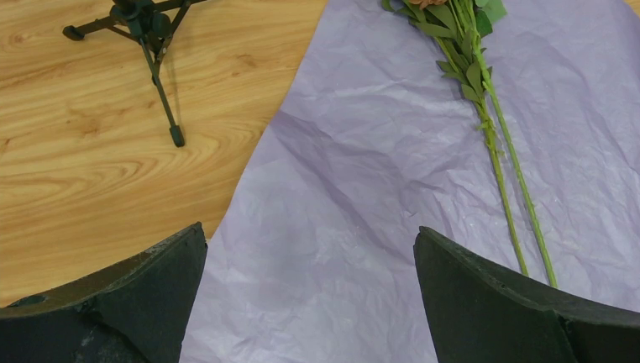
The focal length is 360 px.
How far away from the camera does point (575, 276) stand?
0.336 m

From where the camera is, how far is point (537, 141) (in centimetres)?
36.3

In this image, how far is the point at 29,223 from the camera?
35.9 centimetres

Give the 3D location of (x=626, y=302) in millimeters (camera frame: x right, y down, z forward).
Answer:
(280, 111, 331)

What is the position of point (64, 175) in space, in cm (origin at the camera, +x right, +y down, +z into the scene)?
(-26.7, -0.7, 37.0)

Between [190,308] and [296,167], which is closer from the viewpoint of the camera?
[190,308]

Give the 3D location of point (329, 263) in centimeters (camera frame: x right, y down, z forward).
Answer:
(0.8, 6.7, 29.7)

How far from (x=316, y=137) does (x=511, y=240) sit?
0.211 meters

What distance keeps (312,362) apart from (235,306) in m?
0.074

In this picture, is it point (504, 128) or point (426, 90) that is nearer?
point (504, 128)

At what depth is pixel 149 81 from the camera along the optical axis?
392 millimetres

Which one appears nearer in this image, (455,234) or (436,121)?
(455,234)

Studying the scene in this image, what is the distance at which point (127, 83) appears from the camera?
0.392m

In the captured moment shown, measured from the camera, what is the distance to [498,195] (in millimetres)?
353

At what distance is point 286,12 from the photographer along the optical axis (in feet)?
1.340

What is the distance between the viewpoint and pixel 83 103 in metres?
0.388

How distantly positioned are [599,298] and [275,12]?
0.434 m

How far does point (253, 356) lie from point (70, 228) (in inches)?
9.29

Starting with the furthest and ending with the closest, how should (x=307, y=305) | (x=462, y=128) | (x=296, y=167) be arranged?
(x=462, y=128) → (x=296, y=167) → (x=307, y=305)

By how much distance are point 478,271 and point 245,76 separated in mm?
348

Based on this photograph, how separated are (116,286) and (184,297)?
1.69 inches

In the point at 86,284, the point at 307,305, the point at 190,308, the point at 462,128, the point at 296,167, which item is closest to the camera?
the point at 86,284

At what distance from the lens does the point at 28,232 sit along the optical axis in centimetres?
35.8
